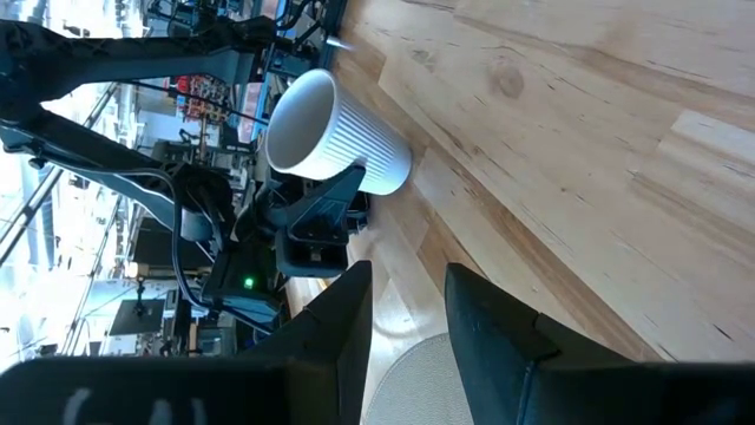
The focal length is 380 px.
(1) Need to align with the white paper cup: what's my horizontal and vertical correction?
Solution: Slide 62 mm to the left and 25 mm up.
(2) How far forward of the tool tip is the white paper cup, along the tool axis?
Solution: I'd say 230 mm.
